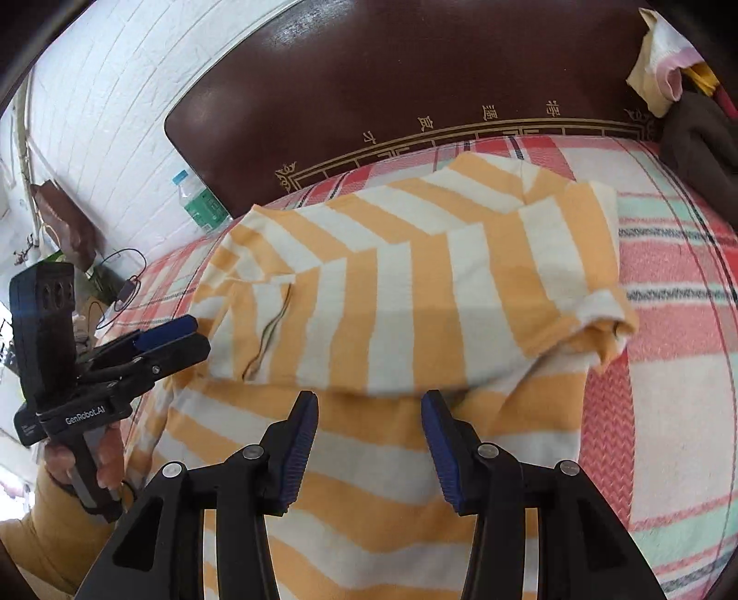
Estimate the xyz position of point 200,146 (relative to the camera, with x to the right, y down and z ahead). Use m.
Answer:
(-0.310, -0.323, 0.379)

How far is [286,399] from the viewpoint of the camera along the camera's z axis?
0.541 ft

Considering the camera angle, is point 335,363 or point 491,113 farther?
point 491,113

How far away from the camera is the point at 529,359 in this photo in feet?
0.370

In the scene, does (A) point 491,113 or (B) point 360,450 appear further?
(A) point 491,113

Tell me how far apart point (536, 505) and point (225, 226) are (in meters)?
0.591

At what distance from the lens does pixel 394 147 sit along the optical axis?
311mm

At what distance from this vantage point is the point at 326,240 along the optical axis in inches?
9.33

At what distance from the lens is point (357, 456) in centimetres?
12.9

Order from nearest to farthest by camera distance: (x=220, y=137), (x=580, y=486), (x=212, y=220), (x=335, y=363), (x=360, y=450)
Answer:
1. (x=580, y=486)
2. (x=360, y=450)
3. (x=335, y=363)
4. (x=220, y=137)
5. (x=212, y=220)

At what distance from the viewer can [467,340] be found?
0.134 m

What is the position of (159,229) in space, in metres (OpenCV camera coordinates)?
(-0.652, -0.289, 0.673)

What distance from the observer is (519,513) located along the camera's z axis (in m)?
0.050

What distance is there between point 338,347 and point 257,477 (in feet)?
0.342

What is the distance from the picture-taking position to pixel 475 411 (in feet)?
0.374

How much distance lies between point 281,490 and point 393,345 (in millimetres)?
101

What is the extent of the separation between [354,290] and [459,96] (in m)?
0.254
